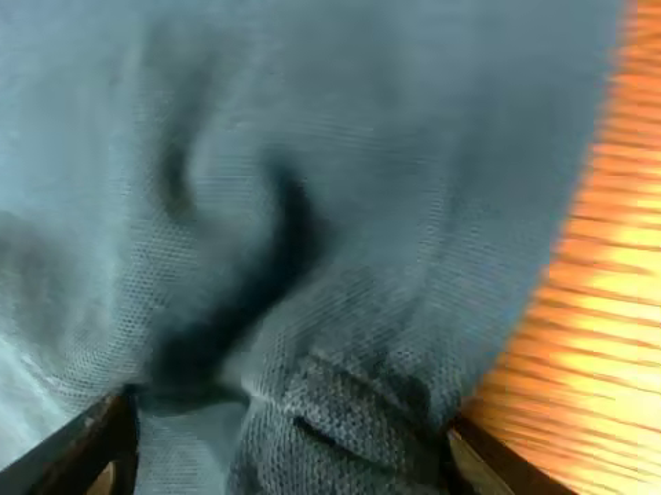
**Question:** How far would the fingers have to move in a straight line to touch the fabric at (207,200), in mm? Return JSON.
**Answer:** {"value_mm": 47}

